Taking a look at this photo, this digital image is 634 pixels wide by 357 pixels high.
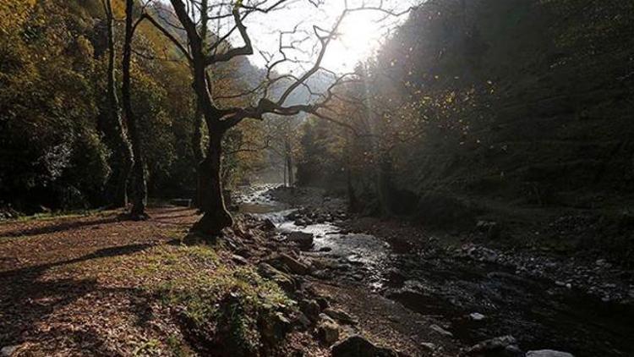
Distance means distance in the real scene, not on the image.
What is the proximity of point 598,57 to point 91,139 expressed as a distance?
123ft

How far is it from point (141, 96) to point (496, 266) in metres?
25.4

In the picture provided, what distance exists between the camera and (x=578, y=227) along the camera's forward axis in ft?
59.4

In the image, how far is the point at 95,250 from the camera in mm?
10234

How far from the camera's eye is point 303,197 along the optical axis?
2383 inches

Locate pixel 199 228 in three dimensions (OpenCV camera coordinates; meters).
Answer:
(-4.34, 1.87, 14.06)

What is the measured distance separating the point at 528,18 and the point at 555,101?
23427 millimetres

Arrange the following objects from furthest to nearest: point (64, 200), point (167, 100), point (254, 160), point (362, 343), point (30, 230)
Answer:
point (254, 160) > point (167, 100) > point (64, 200) > point (30, 230) > point (362, 343)

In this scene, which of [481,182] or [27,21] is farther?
[481,182]

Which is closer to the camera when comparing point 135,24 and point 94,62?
point 135,24

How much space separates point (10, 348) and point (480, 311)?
12.2m

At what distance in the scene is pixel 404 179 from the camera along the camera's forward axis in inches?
1377

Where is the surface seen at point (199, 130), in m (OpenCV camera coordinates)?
(-6.37, -2.58, 20.47)

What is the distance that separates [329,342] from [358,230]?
1972 cm

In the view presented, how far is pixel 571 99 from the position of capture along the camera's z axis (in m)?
29.2

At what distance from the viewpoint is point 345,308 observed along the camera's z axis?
12.1 m

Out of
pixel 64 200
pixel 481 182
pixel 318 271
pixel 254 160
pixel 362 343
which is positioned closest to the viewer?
pixel 362 343

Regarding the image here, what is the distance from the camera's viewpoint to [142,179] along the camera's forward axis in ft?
55.2

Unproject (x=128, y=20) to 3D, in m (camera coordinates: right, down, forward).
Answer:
(-8.08, -6.78, 16.30)

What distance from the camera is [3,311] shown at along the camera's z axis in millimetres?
5809

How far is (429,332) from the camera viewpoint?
10.8 meters

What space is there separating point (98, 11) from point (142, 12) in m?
16.8

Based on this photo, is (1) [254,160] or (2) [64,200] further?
(1) [254,160]
